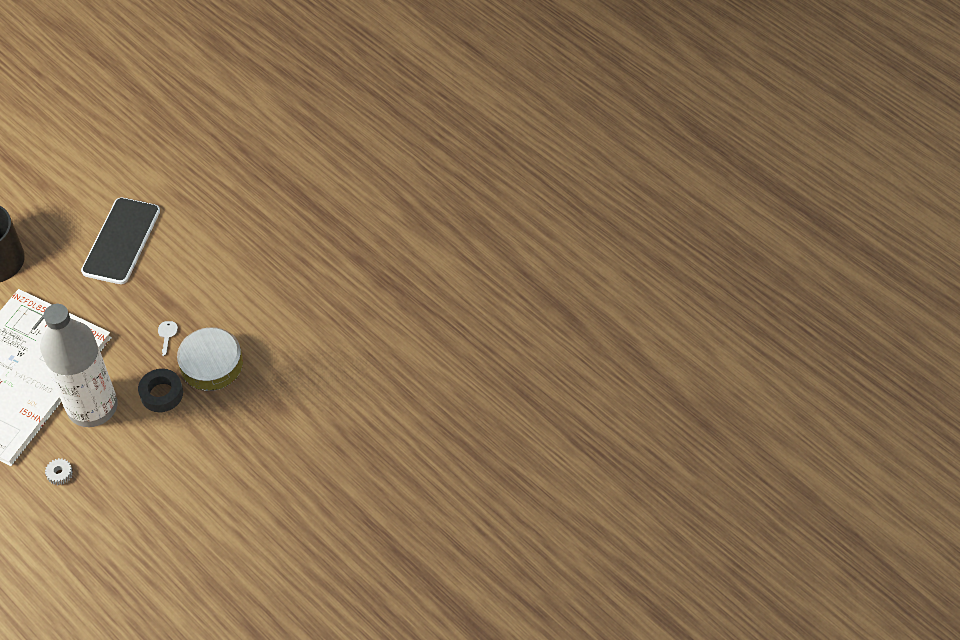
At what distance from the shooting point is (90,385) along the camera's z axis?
2066 millimetres

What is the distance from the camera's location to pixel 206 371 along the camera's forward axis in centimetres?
214.8

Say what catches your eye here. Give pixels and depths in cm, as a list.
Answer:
- phone [121, 240]: 230.2 cm

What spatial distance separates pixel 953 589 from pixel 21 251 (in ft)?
4.398

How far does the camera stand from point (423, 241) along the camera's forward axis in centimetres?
231.0

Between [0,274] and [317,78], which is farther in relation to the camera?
[317,78]

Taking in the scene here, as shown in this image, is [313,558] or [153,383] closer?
[313,558]

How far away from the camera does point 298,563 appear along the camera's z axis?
203.0 cm

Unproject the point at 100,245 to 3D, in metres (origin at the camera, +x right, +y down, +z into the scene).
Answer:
(-0.541, -0.106, 2.297)

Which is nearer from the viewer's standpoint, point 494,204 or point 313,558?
point 313,558

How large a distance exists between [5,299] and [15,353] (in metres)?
0.104

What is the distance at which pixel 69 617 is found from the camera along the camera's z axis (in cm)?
199.1

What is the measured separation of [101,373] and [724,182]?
3.074ft

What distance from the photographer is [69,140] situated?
2.416 metres

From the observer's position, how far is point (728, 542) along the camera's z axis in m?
2.045

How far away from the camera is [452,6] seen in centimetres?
256.8

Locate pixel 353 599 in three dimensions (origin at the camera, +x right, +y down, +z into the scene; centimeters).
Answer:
(-15.7, 34.8, 200.3)

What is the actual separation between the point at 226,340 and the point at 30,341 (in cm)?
27.3
